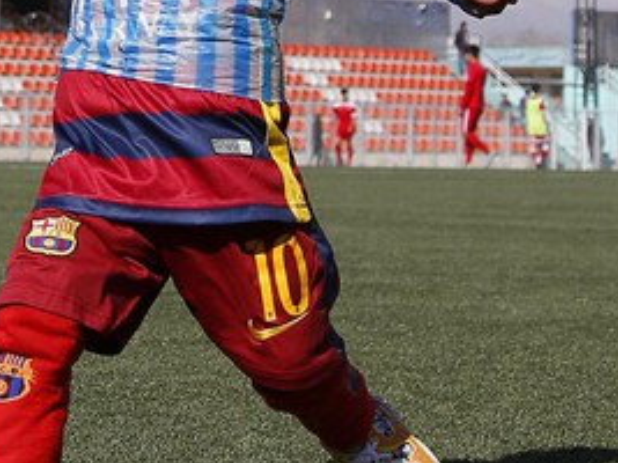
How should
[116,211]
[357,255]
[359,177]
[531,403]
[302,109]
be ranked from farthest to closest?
[302,109], [359,177], [357,255], [531,403], [116,211]

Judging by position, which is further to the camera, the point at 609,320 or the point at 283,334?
the point at 609,320

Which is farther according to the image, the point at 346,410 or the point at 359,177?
the point at 359,177

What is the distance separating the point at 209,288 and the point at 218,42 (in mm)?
425

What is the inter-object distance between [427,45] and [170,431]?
46.1m

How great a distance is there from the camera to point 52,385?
12.0ft

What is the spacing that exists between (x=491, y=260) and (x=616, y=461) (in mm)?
7500

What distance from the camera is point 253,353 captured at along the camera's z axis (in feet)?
12.4

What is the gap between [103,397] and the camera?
5.98m

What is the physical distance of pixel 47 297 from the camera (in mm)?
3613

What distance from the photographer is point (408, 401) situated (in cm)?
616

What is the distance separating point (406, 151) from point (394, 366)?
35.1 m

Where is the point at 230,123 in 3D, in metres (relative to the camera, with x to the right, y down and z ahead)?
(-0.13, -0.18, 3.69)

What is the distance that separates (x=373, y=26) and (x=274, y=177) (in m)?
46.8

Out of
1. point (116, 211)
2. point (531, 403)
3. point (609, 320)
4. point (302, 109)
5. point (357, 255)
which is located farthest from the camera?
point (302, 109)

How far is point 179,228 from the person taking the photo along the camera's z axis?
144 inches

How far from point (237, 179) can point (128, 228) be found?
0.20m

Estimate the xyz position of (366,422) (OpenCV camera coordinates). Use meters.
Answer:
(0.11, 0.36, 4.05)

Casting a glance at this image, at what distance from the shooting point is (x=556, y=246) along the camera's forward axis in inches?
553

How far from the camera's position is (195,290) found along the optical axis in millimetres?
3751

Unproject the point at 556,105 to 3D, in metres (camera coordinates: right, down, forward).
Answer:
(5.64, -2.87, 49.04)

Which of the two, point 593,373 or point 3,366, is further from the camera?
point 593,373

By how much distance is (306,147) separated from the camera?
4119cm
